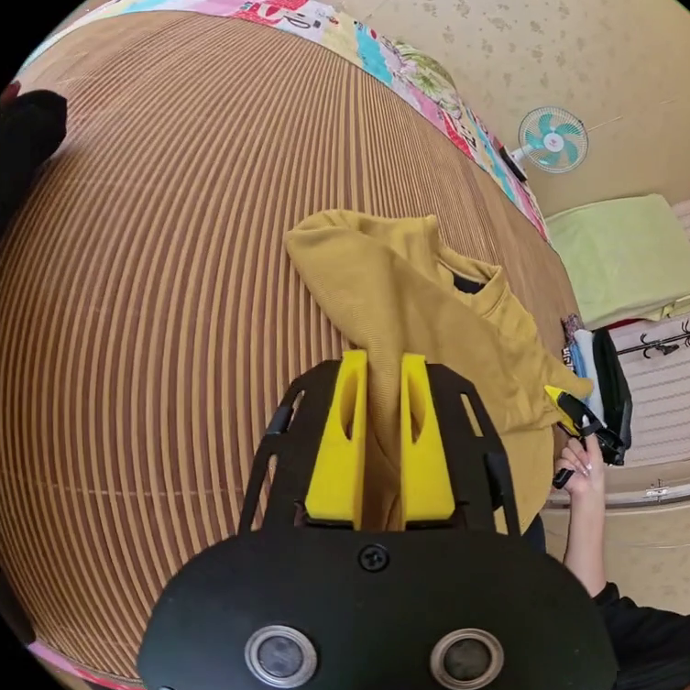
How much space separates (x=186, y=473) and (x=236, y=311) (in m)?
0.095

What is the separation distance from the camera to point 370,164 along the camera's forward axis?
27.1 cm

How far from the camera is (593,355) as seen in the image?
0.546 meters

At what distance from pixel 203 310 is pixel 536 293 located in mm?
720

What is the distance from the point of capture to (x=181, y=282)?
13.6 centimetres

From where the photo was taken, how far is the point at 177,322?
13.0 cm

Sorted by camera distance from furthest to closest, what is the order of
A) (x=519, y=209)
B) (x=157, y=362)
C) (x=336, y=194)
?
1. (x=519, y=209)
2. (x=336, y=194)
3. (x=157, y=362)

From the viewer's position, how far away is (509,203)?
2.162ft

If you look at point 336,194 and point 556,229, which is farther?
point 556,229

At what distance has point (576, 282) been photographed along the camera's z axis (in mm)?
1453

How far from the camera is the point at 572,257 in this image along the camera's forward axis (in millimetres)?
1484

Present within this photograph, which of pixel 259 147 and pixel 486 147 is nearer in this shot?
pixel 259 147

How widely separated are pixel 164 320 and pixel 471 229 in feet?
1.512

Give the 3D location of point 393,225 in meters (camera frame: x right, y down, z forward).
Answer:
(0.044, -0.114, 0.230)

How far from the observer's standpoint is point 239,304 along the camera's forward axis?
0.504 ft

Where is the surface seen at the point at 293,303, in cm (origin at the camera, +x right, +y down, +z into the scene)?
(-3.5, -2.8, 17.2)

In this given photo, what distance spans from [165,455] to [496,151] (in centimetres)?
151.2

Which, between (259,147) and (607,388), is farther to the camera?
(607,388)

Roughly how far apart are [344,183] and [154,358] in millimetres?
227

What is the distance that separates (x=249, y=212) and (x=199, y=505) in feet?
0.613

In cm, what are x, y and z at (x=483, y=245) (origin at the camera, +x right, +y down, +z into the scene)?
(24.7, -18.7, 40.9)

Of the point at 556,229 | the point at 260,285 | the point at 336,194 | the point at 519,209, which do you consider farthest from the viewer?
the point at 556,229

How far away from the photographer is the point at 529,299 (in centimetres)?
50.0
